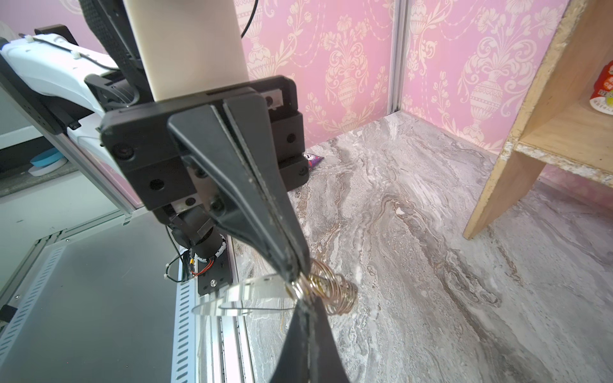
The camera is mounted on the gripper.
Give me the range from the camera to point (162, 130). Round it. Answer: 0.10 metres
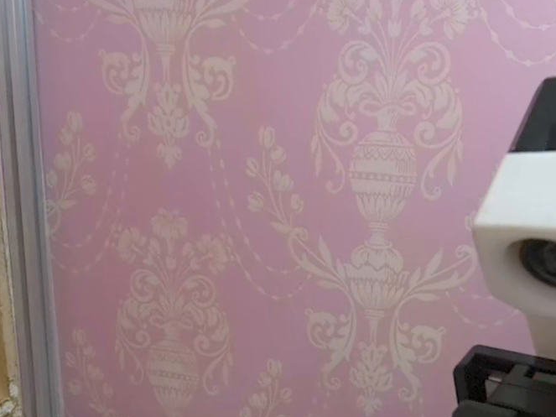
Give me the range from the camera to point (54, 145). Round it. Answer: 0.82 metres
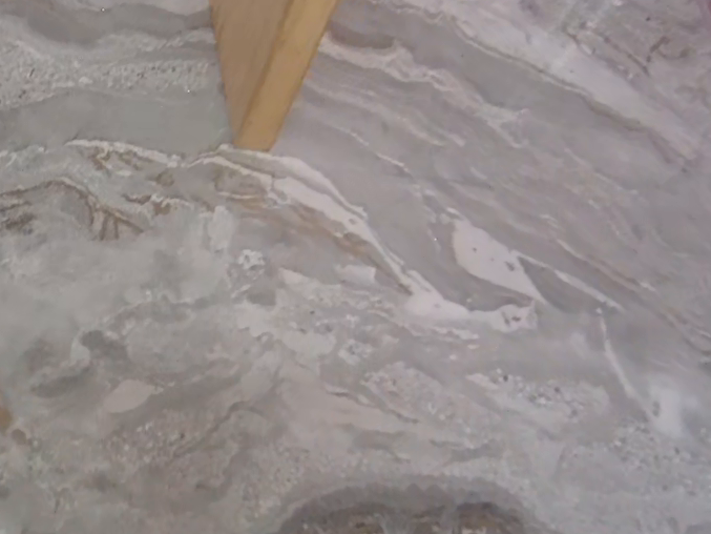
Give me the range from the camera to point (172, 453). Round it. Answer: 0.21 metres
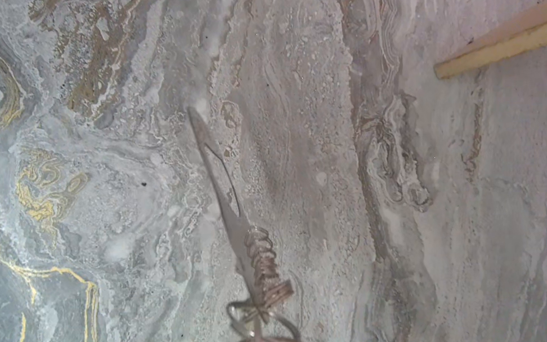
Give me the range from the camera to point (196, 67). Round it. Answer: 0.30 metres
